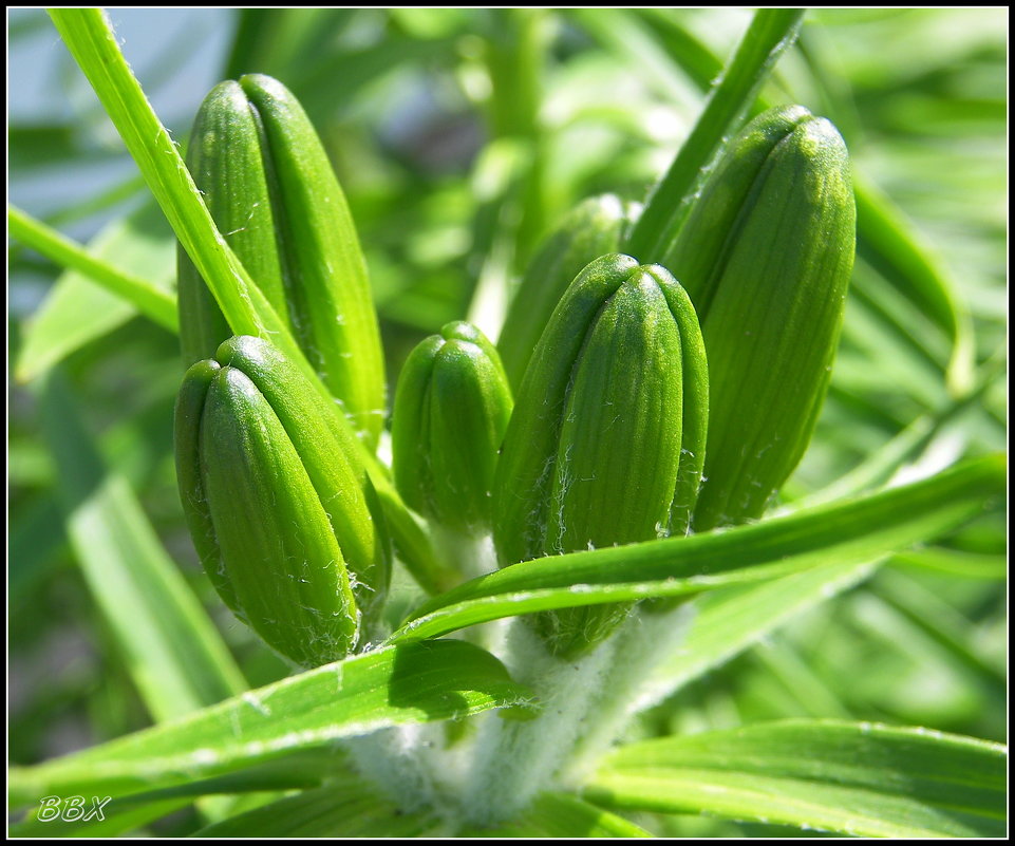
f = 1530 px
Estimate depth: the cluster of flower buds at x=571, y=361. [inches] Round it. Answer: Roughly 5 inches.
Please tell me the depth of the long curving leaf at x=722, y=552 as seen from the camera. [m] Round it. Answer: Approximately 0.11 metres.
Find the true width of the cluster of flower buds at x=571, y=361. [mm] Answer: The cluster of flower buds at x=571, y=361: about 54 millimetres.
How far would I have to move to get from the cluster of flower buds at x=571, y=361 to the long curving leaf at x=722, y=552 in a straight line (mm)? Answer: Somewhere around 19 millimetres.
